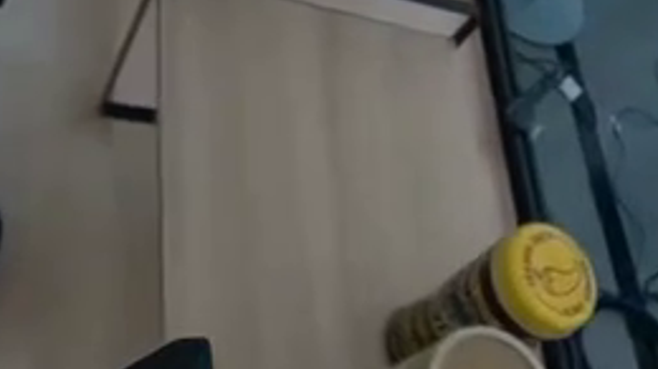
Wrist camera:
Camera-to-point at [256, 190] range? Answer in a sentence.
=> The point at [256, 190] sits about 43.5cm away.
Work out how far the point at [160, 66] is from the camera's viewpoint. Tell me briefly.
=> Somewhere near 44.8cm.
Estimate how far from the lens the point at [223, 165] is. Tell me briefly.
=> Close to 43.4cm.
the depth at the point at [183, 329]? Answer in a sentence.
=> The point at [183, 329] sits about 38.2cm away.
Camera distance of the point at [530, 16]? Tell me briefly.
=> Close to 206.2cm.
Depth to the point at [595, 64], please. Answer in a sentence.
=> Its depth is about 216.6cm.
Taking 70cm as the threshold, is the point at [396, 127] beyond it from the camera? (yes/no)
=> no
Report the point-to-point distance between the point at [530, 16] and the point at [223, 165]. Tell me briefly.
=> About 176.8cm, straight-line.
